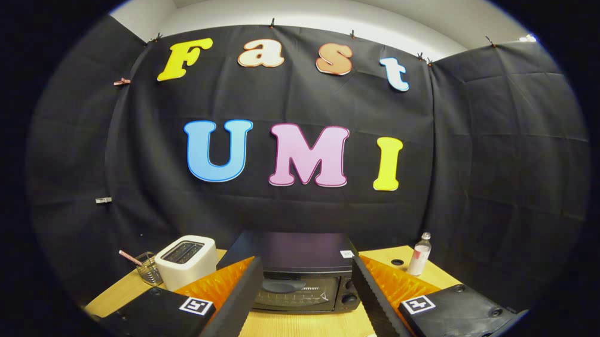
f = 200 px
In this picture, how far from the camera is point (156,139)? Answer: about 757 mm
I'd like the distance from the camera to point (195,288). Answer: about 78 mm
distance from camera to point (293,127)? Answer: about 880 mm
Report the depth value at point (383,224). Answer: about 953 mm
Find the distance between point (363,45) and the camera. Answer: about 989 mm
